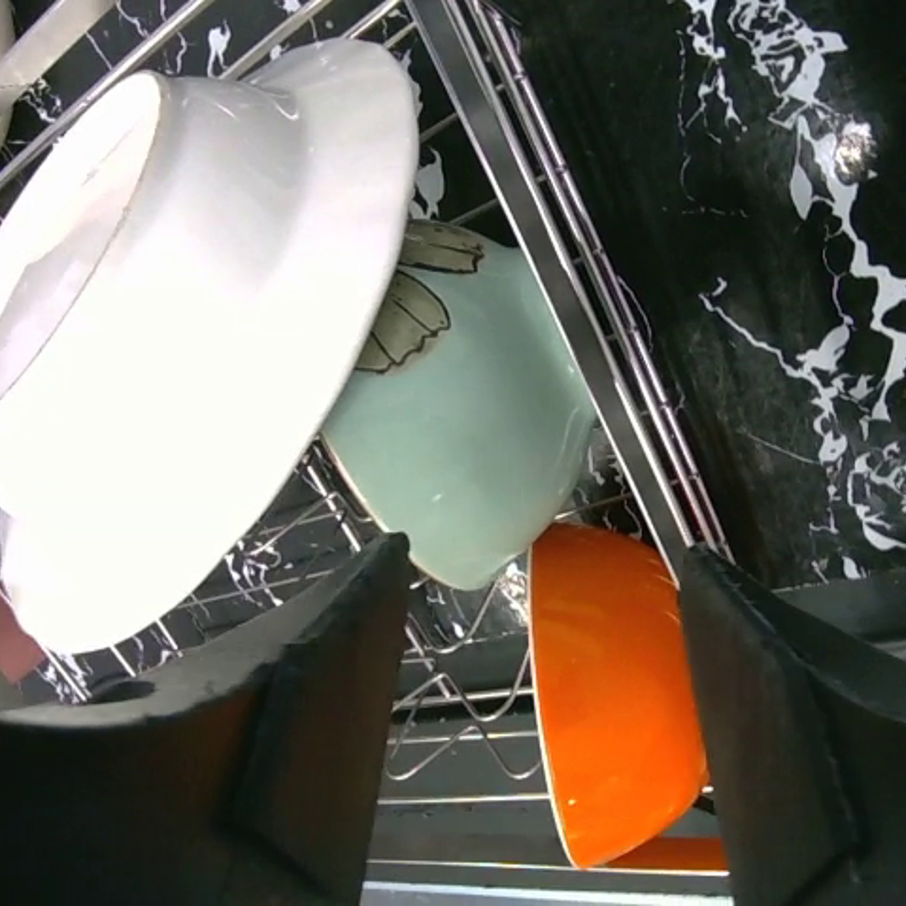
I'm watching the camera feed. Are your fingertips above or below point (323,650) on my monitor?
Above

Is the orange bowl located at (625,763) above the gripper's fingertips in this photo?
No

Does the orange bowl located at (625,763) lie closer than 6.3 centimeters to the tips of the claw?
No

